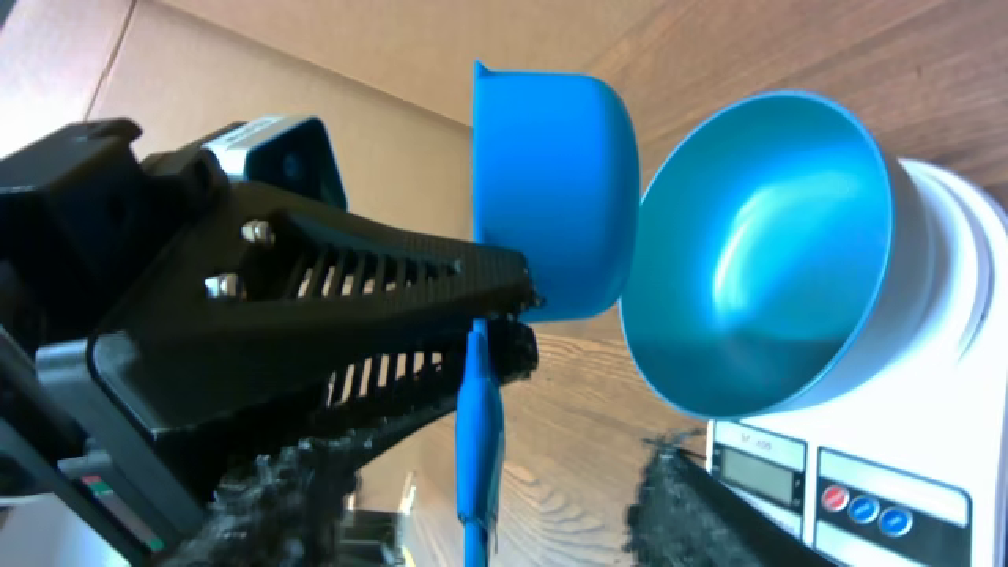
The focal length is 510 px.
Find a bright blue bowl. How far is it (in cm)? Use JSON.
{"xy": [767, 235], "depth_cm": 31.5}
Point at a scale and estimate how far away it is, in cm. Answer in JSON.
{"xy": [870, 470], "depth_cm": 24.9}
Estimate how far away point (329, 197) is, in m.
0.192
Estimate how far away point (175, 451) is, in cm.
9.7
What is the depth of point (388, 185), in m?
0.949
